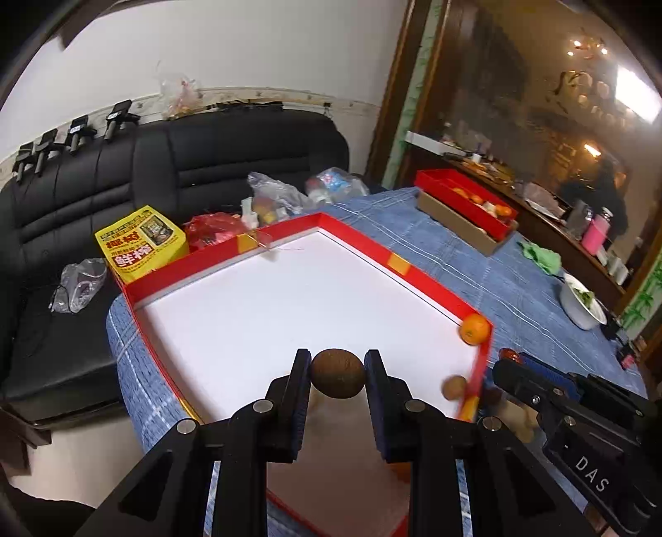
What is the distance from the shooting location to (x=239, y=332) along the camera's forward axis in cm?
19.1

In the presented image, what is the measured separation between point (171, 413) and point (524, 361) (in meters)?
0.237

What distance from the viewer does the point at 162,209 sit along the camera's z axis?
2.530 ft

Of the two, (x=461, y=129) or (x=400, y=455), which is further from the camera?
(x=461, y=129)

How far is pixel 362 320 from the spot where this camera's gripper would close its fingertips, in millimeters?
110

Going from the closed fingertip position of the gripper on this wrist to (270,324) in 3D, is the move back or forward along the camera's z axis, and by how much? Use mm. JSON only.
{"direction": "forward", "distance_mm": 74}

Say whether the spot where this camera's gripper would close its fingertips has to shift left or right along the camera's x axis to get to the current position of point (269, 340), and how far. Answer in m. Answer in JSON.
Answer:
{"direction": "left", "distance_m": 0.049}

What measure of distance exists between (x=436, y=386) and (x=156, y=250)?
698mm

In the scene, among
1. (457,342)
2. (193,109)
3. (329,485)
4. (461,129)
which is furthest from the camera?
(461,129)

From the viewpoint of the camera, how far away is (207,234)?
0.673 m

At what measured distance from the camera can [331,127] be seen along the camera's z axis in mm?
1092

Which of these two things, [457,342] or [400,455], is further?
[457,342]

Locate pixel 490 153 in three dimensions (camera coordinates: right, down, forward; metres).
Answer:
(0.749, -0.666, 0.907)

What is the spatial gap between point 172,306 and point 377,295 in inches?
8.00

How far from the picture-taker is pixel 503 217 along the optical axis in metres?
0.494

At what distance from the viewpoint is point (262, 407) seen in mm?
77

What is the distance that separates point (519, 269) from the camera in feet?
1.433

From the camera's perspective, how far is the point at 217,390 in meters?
0.151

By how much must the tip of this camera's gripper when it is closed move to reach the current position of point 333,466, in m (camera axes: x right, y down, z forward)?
(0.001, 0.074, 0.003)

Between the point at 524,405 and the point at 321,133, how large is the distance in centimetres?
129.4

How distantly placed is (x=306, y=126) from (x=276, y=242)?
1051mm

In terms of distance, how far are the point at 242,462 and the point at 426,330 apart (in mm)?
231

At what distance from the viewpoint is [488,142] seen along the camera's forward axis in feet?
2.871

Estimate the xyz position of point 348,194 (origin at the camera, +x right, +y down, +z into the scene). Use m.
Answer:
(0.063, -0.386, 0.942)

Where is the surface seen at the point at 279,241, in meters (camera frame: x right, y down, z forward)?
(-0.062, -0.061, 0.289)

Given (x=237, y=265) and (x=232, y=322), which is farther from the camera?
(x=237, y=265)

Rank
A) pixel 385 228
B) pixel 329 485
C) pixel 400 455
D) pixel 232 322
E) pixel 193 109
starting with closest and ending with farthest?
pixel 400 455
pixel 329 485
pixel 232 322
pixel 385 228
pixel 193 109
